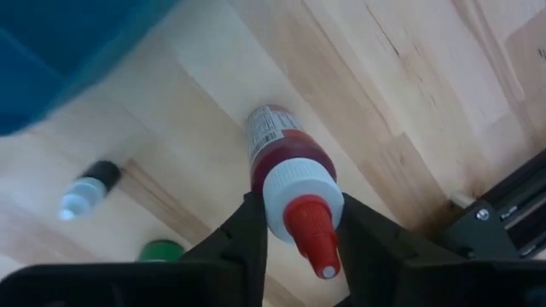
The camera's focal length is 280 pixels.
<question>How much distance separates the camera from the red-capped bottle at pixel [286, 166]?
a) 23.4 cm
b) 9.7 cm
c) 15.1 cm
d) 6.3 cm</question>
<answer>b</answer>
<question>How far into the scene is point [269, 295], counting from the camera?
a) 24.1 cm
b) 35.6 cm
c) 16.3 cm
d) 52.7 cm</question>
<answer>a</answer>
<question>Depth of point [95, 199] from the viewer?
a) 7.9 cm
b) 15.0 cm
c) 4.2 cm</question>
<answer>b</answer>
<question>Check if point [201, 30] is closer to camera than point [372, 181].
a) No
b) Yes</question>
<answer>b</answer>
<question>Taking depth into account, what's the distance between the red-capped bottle at pixel [286, 166] and point [372, 181]?
a) 14.0 cm
b) 20.1 cm
c) 28.7 cm</question>
<answer>a</answer>
